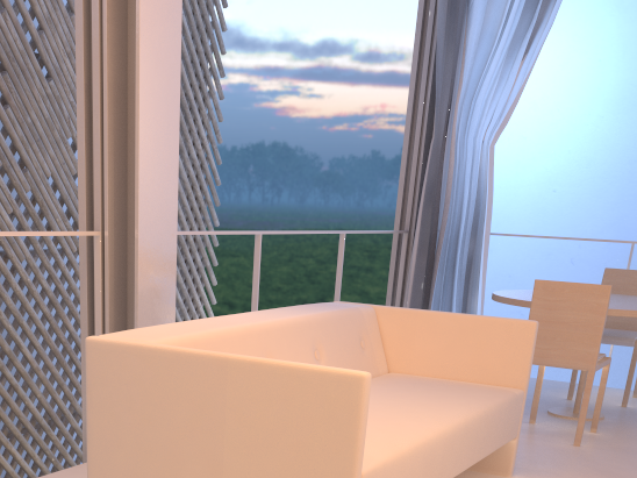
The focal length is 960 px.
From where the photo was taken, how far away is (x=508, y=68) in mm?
3751

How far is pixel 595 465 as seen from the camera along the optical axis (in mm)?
2438

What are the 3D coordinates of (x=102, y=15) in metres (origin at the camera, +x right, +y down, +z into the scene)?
(-0.43, -0.41, 2.18)

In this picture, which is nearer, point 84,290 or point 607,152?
point 84,290

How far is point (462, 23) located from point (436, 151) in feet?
1.30

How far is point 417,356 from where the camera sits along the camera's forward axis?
93.0 inches

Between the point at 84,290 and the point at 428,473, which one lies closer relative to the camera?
the point at 428,473

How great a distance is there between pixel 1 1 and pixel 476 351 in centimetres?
281

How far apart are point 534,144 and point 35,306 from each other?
21.0 feet

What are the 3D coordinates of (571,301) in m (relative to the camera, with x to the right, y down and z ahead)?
(0.65, 0.16, 2.67)

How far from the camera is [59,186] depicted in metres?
4.67

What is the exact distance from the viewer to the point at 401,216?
12.8ft

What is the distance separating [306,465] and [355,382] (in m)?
0.15

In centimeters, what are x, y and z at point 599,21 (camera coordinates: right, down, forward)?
(235, -166, 983)

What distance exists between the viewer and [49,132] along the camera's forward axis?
4583mm

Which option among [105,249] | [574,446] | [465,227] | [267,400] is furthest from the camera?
[465,227]

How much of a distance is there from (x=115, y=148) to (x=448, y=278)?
74.1 inches

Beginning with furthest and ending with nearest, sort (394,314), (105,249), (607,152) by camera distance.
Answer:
1. (607,152)
2. (394,314)
3. (105,249)

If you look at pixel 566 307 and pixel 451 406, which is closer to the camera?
pixel 451 406

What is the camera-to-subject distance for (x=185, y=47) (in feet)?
19.0

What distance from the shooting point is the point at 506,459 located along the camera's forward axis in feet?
7.43

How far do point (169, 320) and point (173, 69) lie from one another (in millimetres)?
495

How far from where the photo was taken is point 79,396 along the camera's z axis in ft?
16.1
